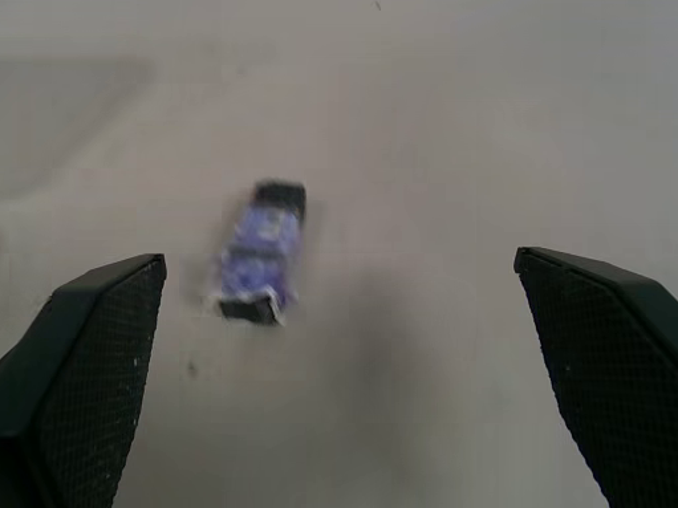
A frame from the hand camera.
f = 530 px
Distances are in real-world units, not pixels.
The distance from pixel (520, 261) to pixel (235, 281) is 3 inches.
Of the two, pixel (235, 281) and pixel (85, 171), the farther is pixel (85, 171).
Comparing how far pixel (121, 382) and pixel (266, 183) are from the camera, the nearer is pixel (121, 382).
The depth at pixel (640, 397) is 3 inches.
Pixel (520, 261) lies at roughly 4 inches from the camera.
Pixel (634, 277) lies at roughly 3 inches from the camera.
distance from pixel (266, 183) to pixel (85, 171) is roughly 3 inches
